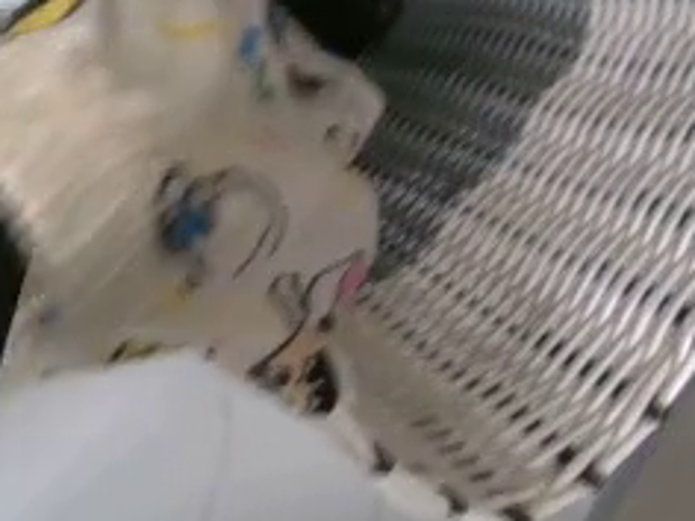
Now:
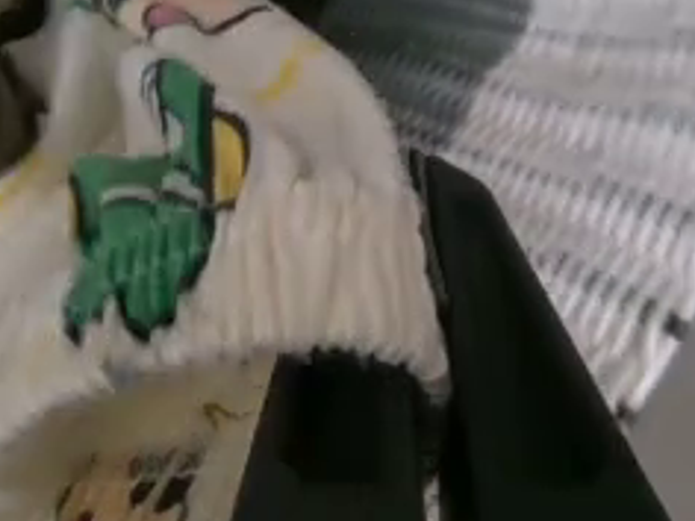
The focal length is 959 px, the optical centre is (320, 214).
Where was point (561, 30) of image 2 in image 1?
[612, 55]
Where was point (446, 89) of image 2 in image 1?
[501, 108]
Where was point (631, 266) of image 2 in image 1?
[671, 274]
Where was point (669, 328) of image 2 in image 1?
out of view
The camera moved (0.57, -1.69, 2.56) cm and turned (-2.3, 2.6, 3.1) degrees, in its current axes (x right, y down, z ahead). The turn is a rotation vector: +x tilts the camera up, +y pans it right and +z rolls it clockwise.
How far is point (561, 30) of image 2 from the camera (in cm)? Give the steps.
Match in image 1: (612, 55)
Lens distortion: small
Corrected for the turn = (612, 55) rotated by (2.3, -2.6, -3.1) degrees = (557, 3)
Disparity in y = 3 − 30 = -27 px
Pixels from centre = 3 − 214 = -211 px
Depth = (focal length × move down − pixels from centre × move ahead) ÷ disparity = (959 × (-1.69) − (-211) × 2.56) ÷ (-27) = (-1620.71 − (-540.16)) ÷ (-27) = -1080.55 ÷ (-27) = 40.0 cm
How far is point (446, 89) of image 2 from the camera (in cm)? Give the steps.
Match in image 1: (501, 108)
Lens distortion: small
Corrected for the turn = (501, 108) rotated by (2.3, -2.6, -3.1) degrees = (450, 61)
Disparity in y = 61 − 89 = -28 px
Pixels from centre = 61 − 214 = -153 px
Depth = (focal length × move down − pixels from centre × move ahead) ÷ disparity = (959 × (-1.69) − (-153) × 2.56) ÷ (-28) = (-1620.71 − (-391.68)) ÷ (-28) = -1229.03 ÷ (-28) = 43.9 cm
